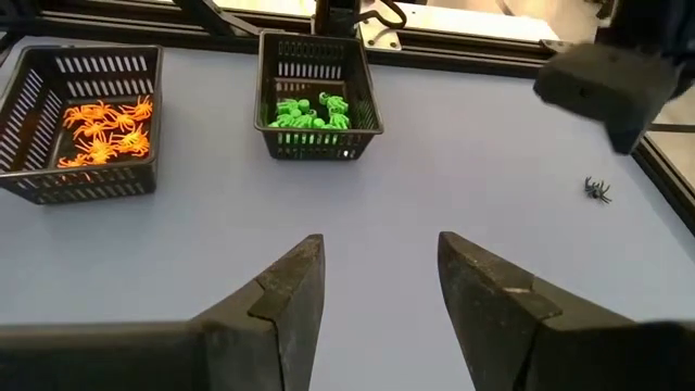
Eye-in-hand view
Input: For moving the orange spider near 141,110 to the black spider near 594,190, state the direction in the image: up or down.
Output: down
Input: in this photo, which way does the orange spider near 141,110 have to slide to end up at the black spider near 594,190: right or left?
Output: right
